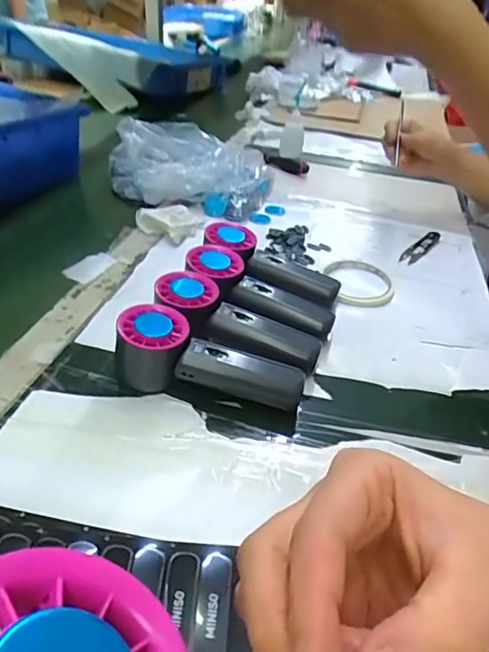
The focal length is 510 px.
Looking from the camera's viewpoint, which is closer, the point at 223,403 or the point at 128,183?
the point at 223,403

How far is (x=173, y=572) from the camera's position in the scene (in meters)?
0.297

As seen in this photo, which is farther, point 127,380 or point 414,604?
point 127,380

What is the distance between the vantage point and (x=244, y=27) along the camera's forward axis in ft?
7.716

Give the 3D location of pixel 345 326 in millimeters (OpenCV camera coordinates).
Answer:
(103, 0, 523)

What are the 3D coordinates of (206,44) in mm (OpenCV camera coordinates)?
(-143, -1050, 1912)

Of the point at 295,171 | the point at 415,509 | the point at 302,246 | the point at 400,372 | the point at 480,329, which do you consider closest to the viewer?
the point at 415,509

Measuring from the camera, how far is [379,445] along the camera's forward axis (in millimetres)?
407

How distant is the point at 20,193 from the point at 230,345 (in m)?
0.469

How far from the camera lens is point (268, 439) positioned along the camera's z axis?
0.400 meters

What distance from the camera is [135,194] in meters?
0.742

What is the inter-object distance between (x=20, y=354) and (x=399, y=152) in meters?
0.501

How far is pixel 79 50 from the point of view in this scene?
1156 mm

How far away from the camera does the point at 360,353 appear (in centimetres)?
48.6

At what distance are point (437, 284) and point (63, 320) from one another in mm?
428

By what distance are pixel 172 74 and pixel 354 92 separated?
0.475 metres

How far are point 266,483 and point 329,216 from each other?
0.457 m

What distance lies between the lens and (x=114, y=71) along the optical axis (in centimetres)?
113.3

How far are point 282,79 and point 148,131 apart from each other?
2.182 ft

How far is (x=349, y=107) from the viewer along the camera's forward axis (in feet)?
4.013

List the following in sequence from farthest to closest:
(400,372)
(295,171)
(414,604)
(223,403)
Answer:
(295,171), (400,372), (223,403), (414,604)

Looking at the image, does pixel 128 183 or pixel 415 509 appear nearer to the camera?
pixel 415 509

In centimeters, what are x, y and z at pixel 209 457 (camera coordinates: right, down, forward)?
(-2.6, 10.0, 38.9)
